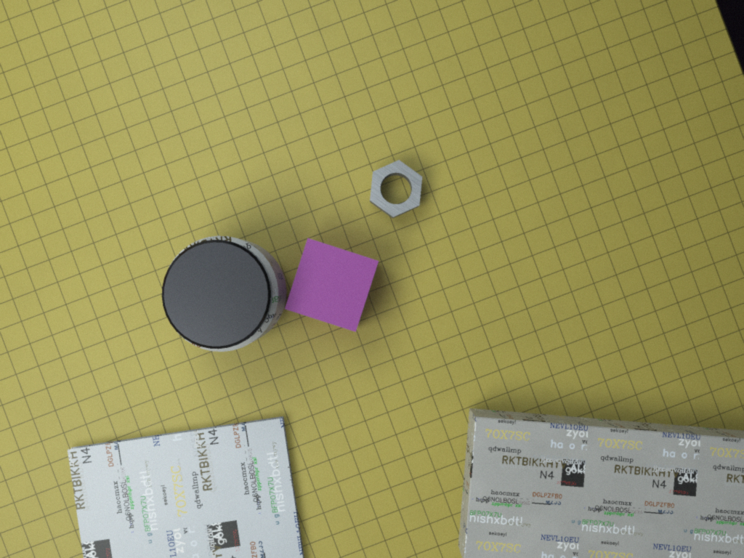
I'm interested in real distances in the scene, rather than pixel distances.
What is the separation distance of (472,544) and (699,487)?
17.4 cm

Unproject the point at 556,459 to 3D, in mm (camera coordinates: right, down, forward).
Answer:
(138, 135, 736)

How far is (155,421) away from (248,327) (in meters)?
0.151

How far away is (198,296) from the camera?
0.688 meters

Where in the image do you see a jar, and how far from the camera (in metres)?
(223, 293), 0.688 metres

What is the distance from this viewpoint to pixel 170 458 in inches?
30.44

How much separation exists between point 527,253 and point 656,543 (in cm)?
24.0

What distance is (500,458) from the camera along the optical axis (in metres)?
0.736

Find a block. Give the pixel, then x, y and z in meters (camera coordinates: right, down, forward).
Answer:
(331, 285), at (-0.030, 0.005, 0.728)

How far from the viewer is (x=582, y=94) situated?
78.2cm

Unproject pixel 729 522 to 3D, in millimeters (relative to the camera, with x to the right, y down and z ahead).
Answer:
(267, 182, 736)

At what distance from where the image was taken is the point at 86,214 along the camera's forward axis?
2.567 feet

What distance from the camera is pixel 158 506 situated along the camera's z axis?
773 millimetres

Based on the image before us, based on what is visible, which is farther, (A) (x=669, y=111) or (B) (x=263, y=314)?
(A) (x=669, y=111)

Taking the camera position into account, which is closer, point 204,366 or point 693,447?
point 693,447

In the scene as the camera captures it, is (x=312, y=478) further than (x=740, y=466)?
Yes

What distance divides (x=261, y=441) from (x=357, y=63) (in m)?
0.308

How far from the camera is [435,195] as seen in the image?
0.782 m

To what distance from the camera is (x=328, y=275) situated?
0.728m
